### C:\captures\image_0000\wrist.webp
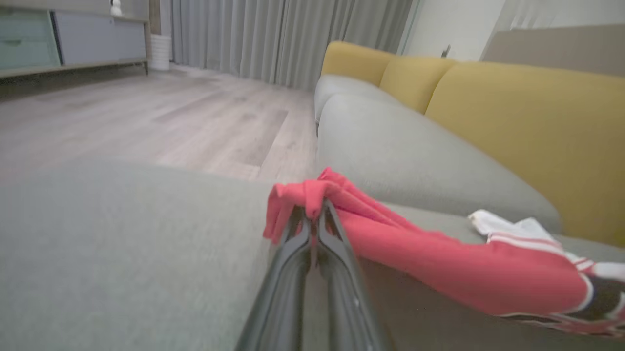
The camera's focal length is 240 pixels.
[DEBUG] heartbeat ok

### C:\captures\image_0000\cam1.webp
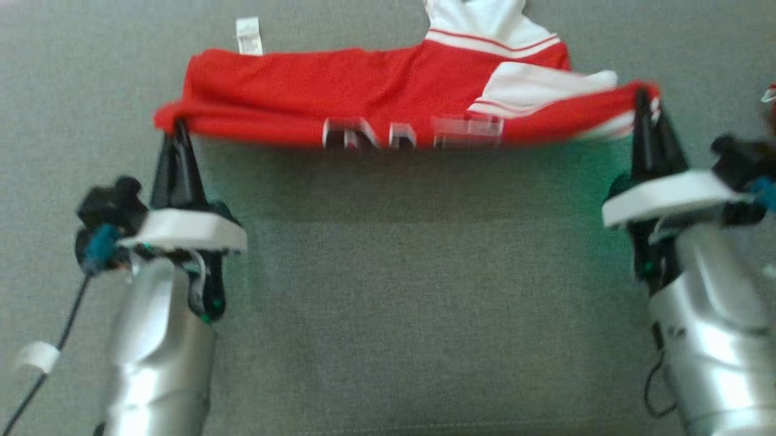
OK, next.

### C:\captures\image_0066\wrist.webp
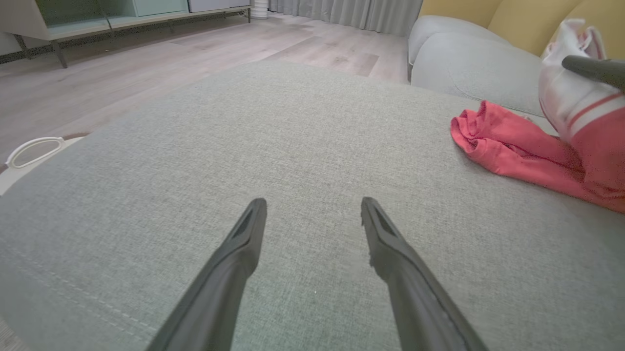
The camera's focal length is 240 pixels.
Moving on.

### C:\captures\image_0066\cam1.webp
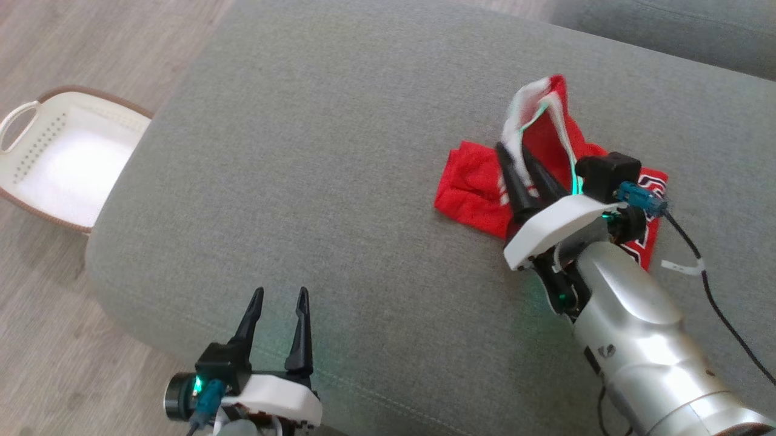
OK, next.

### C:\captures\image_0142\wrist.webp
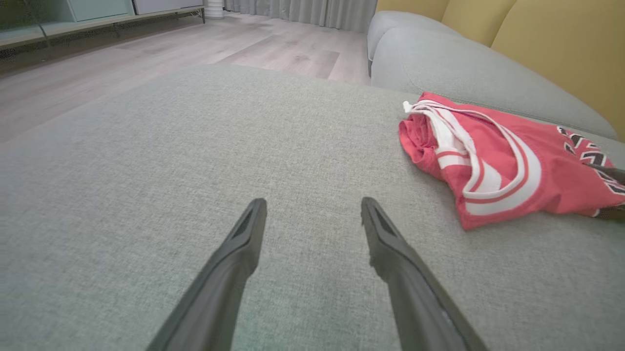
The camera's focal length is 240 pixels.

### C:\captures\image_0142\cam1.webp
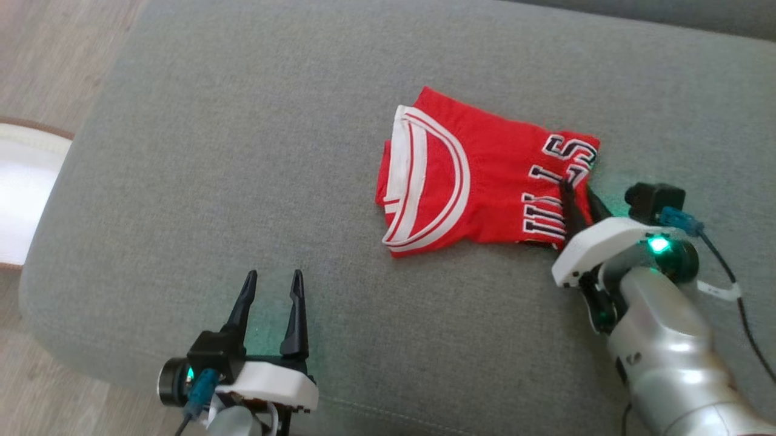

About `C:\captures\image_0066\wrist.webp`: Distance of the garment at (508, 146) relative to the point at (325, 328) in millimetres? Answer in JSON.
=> {"estimate_mm": 249}
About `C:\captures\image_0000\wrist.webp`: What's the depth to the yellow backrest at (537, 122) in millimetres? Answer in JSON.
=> {"estimate_mm": 713}
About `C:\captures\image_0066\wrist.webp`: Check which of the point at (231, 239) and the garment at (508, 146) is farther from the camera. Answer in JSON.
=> {"estimate": "garment at (508, 146)"}
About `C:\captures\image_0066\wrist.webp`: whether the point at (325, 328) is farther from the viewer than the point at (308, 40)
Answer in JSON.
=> {"estimate": false}
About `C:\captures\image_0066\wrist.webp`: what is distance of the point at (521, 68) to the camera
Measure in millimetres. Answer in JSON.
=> {"estimate_mm": 701}
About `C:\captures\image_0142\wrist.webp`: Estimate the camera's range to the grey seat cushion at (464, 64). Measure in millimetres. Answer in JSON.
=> {"estimate_mm": 664}
